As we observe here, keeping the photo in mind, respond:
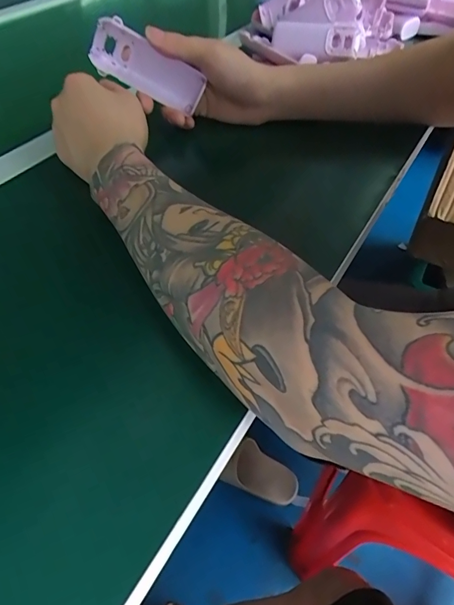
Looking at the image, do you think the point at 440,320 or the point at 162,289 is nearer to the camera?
the point at 440,320

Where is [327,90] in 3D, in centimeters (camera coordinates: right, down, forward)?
(10.0, -21.2, 40.0)

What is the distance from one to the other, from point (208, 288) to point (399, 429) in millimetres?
104

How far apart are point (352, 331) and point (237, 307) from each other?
0.05m

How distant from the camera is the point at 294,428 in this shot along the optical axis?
0.596ft

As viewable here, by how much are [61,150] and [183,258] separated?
20.4 centimetres

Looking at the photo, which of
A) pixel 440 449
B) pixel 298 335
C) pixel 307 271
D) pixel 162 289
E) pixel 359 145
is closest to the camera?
pixel 440 449

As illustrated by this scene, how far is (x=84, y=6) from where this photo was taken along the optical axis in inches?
35.11

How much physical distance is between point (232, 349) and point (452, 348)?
9.0 cm

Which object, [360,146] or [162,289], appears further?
[360,146]

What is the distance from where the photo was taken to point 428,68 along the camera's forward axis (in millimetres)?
398

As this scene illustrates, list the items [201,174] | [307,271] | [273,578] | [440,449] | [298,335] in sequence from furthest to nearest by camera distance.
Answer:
[273,578] → [201,174] → [307,271] → [298,335] → [440,449]

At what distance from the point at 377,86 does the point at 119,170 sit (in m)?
0.29

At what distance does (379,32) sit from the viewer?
1.706 feet

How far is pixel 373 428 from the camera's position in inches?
5.70

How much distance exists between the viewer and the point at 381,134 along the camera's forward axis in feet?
1.64

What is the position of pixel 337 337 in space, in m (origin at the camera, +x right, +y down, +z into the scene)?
(0.043, 0.014, 0.156)

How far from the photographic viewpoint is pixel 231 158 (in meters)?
0.43

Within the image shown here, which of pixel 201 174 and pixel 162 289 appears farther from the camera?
pixel 201 174

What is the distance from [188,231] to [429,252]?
670 mm

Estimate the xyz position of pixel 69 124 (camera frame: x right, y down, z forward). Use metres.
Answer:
(-0.126, -0.142, 0.322)

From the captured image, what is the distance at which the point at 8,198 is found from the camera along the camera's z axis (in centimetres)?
37.5

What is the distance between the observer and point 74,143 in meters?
0.34
